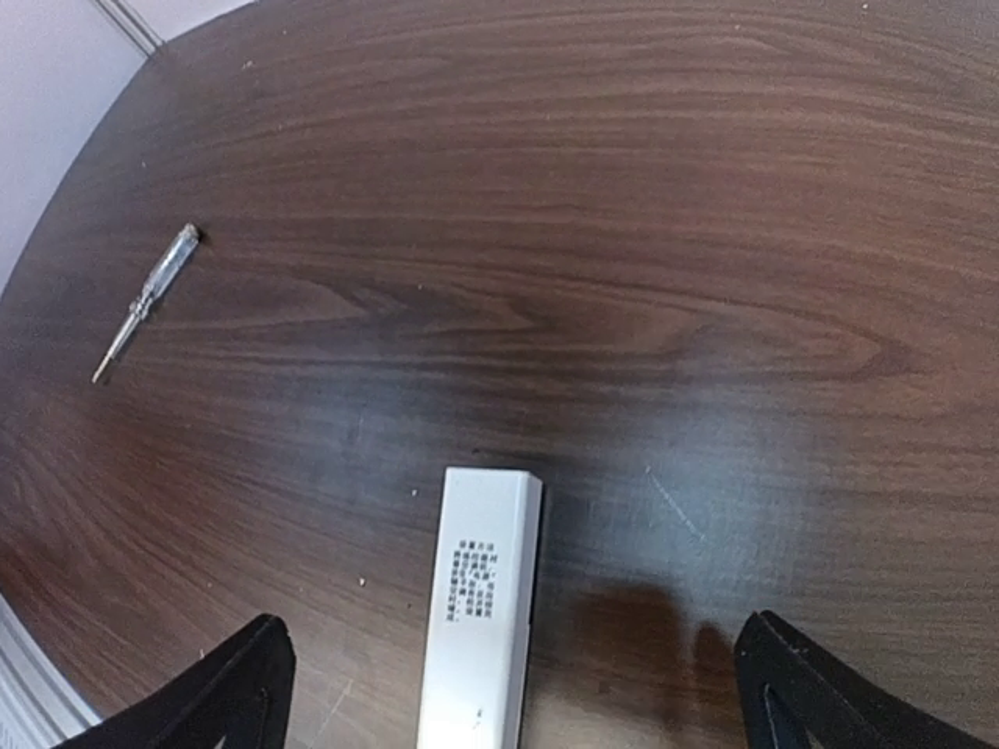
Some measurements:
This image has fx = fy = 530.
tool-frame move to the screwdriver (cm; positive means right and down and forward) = (-22.1, -4.3, 24.8)
